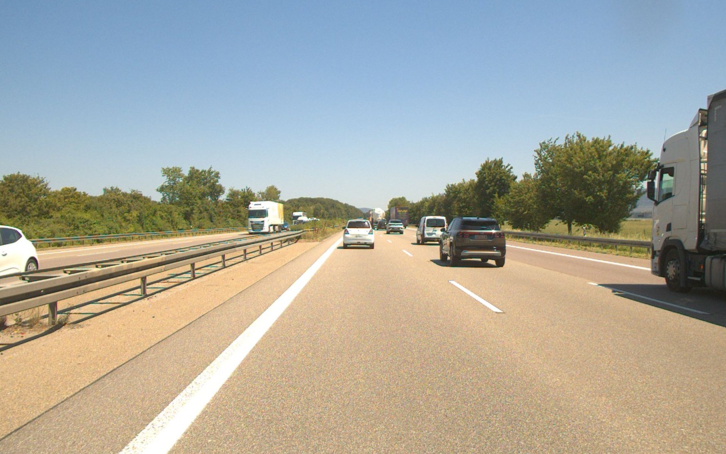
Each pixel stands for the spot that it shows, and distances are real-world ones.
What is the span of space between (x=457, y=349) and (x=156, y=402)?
3712mm

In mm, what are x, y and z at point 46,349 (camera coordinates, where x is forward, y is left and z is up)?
(7817, 3660, -1352)

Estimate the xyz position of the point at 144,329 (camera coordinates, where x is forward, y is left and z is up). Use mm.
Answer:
(9329, 3024, -1360)

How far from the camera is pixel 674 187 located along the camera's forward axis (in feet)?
49.8

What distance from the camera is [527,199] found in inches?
2803

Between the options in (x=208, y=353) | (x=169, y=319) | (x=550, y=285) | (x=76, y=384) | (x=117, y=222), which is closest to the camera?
(x=76, y=384)

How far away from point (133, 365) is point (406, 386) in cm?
294

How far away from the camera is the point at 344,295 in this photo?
13.7m

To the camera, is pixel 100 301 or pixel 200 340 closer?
pixel 200 340

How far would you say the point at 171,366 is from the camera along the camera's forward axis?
7.00 m

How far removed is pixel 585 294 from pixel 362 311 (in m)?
5.71

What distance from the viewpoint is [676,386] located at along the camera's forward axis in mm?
6266

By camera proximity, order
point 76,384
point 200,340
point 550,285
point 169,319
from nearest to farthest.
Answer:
point 76,384, point 200,340, point 169,319, point 550,285

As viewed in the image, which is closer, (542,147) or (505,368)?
(505,368)

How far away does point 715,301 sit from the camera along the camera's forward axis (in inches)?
526

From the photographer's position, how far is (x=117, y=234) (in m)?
68.5

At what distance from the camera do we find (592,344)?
8421 millimetres

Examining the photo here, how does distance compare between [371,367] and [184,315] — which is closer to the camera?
[371,367]

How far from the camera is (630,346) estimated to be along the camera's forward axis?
841cm

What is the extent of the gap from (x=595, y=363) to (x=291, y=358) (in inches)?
132

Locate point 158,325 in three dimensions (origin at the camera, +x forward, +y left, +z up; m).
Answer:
(9.68, 2.94, -1.36)

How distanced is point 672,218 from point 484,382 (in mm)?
11085

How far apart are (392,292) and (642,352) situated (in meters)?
7.03
